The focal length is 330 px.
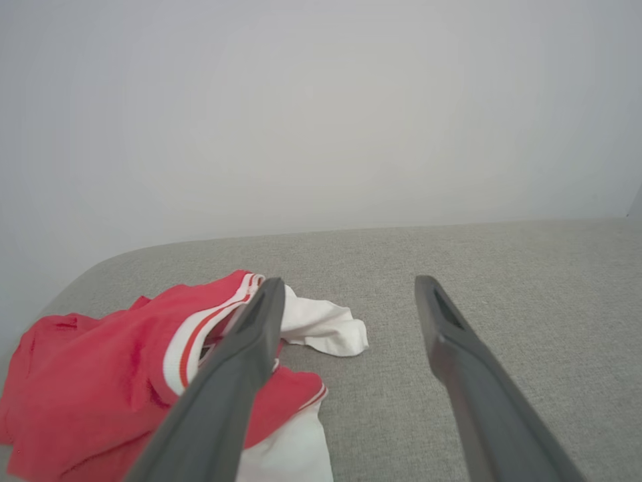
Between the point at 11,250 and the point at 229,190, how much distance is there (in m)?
0.45

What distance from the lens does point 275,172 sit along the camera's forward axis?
596 mm

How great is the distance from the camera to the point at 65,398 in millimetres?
151

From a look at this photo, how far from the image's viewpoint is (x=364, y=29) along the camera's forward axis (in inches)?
19.31

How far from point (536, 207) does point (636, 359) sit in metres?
0.49

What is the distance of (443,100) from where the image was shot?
0.54 meters

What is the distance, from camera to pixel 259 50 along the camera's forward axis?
1.651ft

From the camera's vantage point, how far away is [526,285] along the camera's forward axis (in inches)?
11.68

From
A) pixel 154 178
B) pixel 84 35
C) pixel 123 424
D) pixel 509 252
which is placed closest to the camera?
pixel 123 424

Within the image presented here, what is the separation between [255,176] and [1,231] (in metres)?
0.49

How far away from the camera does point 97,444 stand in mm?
148

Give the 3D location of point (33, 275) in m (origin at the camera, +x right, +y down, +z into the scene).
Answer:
(-0.581, 0.070, 0.696)

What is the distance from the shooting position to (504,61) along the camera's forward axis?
0.51m

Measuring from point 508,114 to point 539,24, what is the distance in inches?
5.38

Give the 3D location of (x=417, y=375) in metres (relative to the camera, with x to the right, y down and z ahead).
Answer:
(0.070, 0.098, 0.227)

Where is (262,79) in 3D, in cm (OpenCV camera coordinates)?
(-8.9, -24.8, 52.4)

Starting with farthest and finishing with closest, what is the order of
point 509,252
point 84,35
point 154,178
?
point 154,178
point 84,35
point 509,252

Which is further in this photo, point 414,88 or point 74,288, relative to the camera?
point 414,88

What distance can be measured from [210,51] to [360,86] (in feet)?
0.75

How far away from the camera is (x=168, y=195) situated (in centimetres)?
61.6

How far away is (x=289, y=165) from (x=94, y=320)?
37.5cm

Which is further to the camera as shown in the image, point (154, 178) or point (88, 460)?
point (154, 178)
